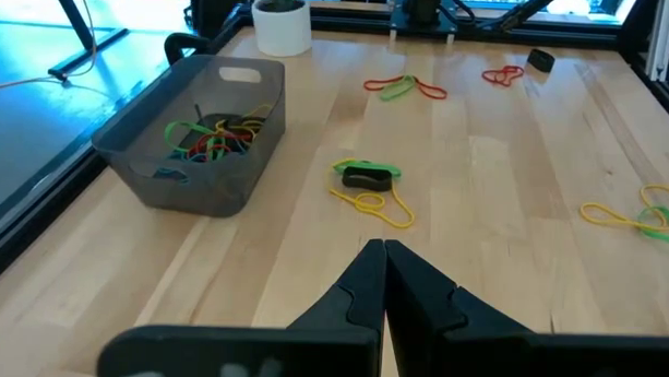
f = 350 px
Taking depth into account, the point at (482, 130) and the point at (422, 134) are 8 centimeters apart.
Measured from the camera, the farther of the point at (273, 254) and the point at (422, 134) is the point at (422, 134).
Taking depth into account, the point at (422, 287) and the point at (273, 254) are 28 centimeters apart.
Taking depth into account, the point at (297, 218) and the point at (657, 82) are 61 centimeters apart.
